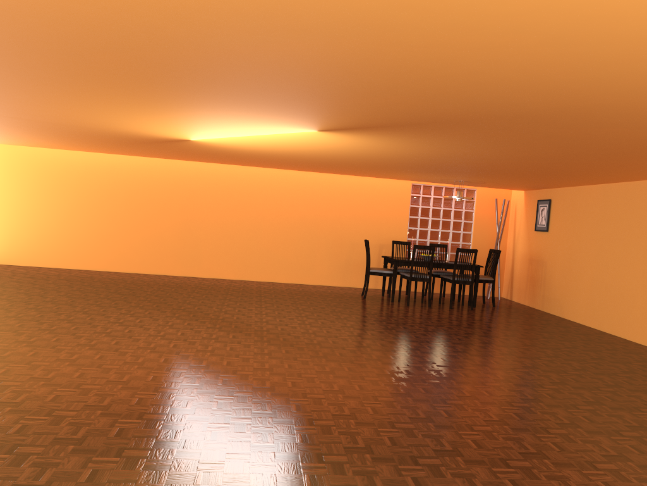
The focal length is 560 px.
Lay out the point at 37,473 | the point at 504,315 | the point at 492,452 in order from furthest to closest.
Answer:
the point at 504,315 > the point at 492,452 > the point at 37,473

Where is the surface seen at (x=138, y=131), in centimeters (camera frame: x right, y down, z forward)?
(-175, -105, 530)

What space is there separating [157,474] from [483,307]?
626 cm

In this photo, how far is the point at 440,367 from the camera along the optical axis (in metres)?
4.16

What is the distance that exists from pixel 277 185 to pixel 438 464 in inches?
259

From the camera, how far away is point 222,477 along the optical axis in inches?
85.7

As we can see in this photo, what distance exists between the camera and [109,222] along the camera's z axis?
8.37 m

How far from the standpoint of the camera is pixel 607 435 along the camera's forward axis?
3.00 metres

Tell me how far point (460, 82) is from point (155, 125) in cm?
303

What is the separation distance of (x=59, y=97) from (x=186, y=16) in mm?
2253

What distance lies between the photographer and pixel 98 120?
476cm

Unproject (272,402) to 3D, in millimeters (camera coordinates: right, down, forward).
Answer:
(-285, 879, 3101)

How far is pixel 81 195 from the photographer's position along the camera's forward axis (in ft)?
27.3

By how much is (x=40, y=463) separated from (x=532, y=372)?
11.2 feet

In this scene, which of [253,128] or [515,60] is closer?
[515,60]

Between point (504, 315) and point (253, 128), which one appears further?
point (504, 315)

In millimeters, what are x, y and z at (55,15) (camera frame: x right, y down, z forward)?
(-1011, -858, 2117)

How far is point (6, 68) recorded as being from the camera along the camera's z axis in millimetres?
3077

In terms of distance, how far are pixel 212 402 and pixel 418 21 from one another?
2.17 metres

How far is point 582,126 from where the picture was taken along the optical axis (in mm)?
3412

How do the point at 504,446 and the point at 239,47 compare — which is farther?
the point at 504,446

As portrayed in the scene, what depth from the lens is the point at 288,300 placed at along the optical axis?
6.89 m

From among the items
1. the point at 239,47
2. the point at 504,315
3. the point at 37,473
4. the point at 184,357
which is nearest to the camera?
the point at 37,473
